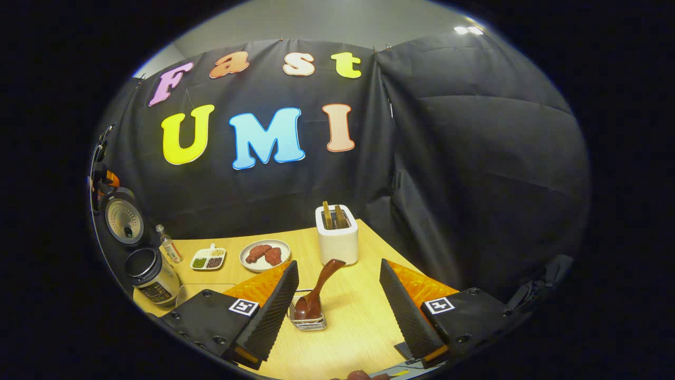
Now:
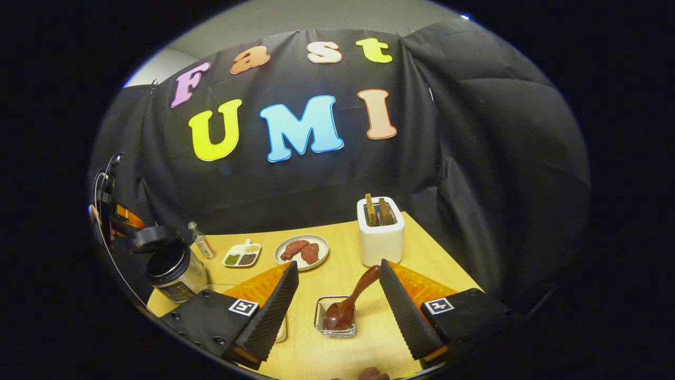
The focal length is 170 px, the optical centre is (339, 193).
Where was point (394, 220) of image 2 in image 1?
[349, 224]
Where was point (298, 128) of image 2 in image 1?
[264, 138]
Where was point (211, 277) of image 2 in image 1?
[182, 279]
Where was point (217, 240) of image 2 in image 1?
[182, 244]
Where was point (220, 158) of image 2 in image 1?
[187, 163]
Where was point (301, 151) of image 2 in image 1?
[265, 160]
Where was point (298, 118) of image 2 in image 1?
[265, 128]
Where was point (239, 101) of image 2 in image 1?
[212, 107]
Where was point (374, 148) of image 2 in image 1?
[332, 160]
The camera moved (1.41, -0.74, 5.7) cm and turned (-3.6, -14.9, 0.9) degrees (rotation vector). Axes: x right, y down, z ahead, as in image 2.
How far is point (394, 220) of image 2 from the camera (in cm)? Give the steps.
Match in image 1: (349, 224)
Lens distortion: small
Without the rotation = (349, 224) rotated by (3.6, 14.9, -0.9) degrees = (395, 214)
Parallax in y = 214 - 220 = -6 px, too small to triangulate
Depth by eye ≈ 44.6 cm
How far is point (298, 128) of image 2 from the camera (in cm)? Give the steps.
Match in image 1: (264, 138)
Lens distortion: too large to triangulate
Depth by eye ≈ 71.3 cm
